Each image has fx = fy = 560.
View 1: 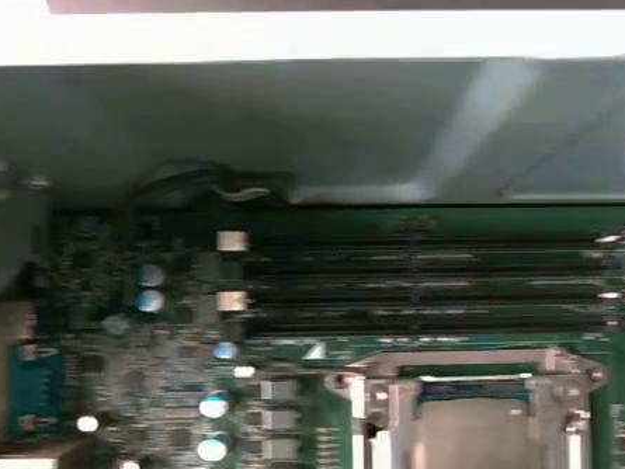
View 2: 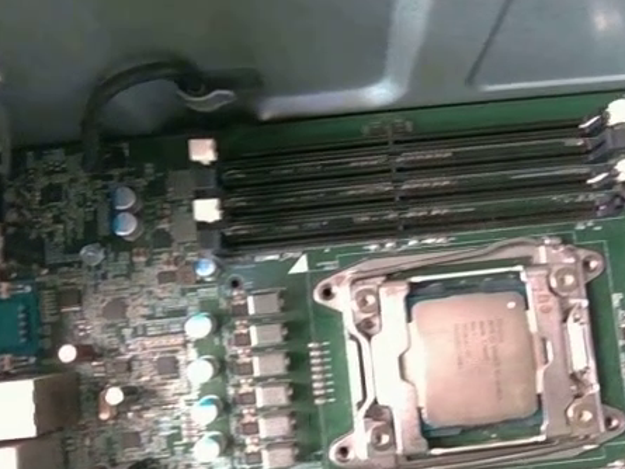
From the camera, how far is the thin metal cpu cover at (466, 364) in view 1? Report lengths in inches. It's roughly 7.7 inches from the lens.
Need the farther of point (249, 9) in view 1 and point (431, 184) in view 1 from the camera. Point (431, 184) in view 1, I'd say.
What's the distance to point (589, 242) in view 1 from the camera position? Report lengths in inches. It's about 7.8 inches away.
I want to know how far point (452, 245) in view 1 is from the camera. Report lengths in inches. I'd estimate 8.0 inches.
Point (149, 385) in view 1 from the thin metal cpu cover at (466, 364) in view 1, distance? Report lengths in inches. ~4.6 inches
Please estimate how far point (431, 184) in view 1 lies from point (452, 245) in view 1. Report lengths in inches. They're about 1.2 inches apart.
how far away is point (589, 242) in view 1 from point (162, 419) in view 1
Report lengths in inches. ~6.7 inches
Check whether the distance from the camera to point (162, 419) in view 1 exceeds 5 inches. Yes
